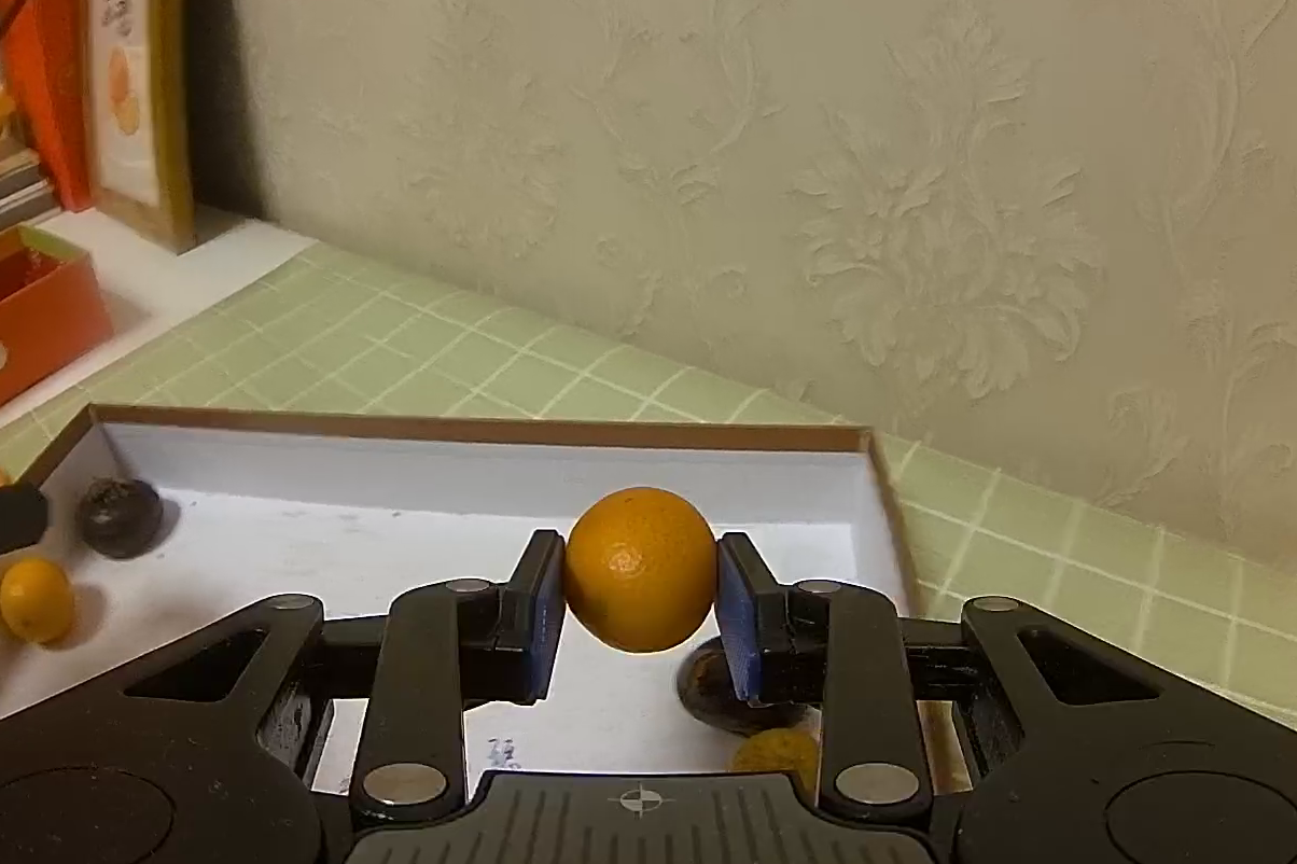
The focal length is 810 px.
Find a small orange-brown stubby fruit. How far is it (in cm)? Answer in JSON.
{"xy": [639, 558], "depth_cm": 12.9}
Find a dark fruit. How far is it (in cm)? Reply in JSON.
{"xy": [117, 519], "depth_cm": 27.9}
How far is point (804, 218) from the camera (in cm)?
34.8
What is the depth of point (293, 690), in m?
0.07
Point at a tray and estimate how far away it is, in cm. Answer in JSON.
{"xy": [346, 510], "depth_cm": 31.0}
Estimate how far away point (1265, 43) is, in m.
0.20
